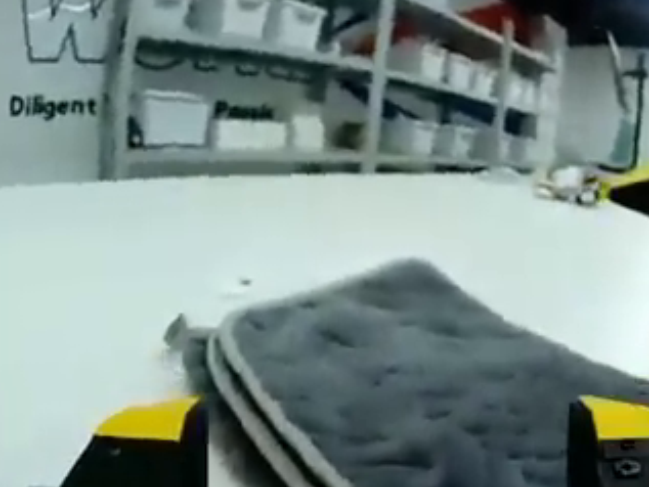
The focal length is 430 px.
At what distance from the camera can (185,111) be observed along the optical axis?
2.115 metres

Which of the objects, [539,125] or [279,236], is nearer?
[279,236]

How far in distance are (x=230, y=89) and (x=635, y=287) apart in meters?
2.640

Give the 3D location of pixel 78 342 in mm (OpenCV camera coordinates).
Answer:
(-159, 65, 243)

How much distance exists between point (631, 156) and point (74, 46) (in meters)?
3.022

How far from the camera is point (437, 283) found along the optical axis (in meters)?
0.276

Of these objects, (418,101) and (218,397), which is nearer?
(218,397)

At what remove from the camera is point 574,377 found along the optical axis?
188mm

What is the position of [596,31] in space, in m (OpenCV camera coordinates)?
(3.659, -2.886, 4.578)

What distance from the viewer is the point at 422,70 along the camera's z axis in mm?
2756

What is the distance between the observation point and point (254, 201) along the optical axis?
71.8 cm

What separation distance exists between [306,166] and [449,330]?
2945 mm

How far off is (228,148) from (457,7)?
2.868 meters

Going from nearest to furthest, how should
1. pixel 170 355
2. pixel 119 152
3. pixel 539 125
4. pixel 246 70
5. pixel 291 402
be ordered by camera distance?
pixel 291 402 → pixel 170 355 → pixel 119 152 → pixel 246 70 → pixel 539 125

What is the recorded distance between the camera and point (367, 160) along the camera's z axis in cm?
265.2

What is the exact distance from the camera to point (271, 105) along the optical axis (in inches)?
111.61

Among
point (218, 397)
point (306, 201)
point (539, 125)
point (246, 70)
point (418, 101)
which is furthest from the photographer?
point (539, 125)

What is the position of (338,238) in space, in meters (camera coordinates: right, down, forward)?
(0.017, -0.006, 0.529)

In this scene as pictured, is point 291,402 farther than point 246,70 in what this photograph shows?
No

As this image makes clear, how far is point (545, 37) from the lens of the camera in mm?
4416

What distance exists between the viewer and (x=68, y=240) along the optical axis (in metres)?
0.437

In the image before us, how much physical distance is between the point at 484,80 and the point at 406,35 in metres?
0.801

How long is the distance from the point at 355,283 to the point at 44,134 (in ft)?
7.865
